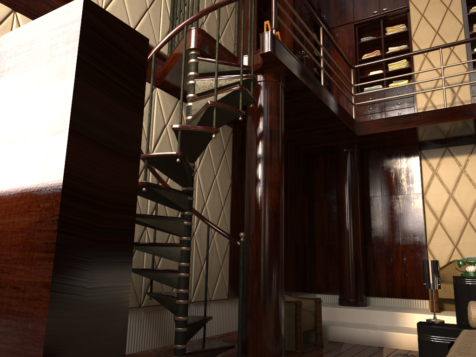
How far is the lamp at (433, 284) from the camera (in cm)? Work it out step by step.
Edge pixels: (430, 260), (435, 324)
Physical size ~ 41.1 cm
Size in pixels = sqrt((435 - 430)**2 + (324 - 260)**2) = 64 px
Focal length ~ 410 px
Distance = focal length * physical size / size in pixels = 410 * 41.1 / 64 = 263.3 cm
